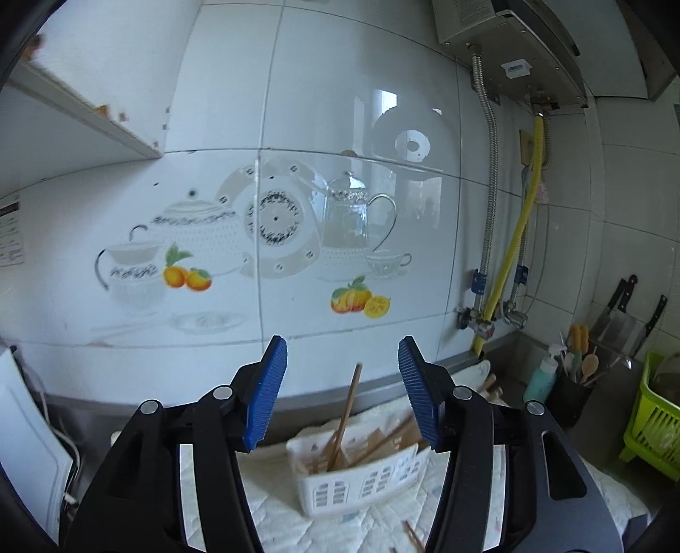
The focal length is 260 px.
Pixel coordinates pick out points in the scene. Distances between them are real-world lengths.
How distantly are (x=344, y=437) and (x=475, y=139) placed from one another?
1.761ft

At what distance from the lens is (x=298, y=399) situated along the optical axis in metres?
0.382

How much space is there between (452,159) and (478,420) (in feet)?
1.423

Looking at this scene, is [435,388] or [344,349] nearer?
[435,388]

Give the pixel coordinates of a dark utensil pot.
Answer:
(570,395)

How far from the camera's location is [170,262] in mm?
270

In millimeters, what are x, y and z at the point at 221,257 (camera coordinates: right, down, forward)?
(-148, -22, 295)

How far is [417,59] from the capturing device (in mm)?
318

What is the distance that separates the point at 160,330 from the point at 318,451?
258 mm

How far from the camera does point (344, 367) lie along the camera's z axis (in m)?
0.407

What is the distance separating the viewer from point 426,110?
34.9 cm

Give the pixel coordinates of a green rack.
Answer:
[655,417]

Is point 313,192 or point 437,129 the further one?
point 437,129

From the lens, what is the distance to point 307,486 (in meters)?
0.219

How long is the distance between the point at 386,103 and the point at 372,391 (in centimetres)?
46.2

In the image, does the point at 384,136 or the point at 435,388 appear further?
the point at 384,136

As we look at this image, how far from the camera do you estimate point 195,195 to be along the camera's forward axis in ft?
0.866

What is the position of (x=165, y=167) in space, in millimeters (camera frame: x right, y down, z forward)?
(-210, -127, 239)

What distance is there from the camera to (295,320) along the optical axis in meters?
0.355
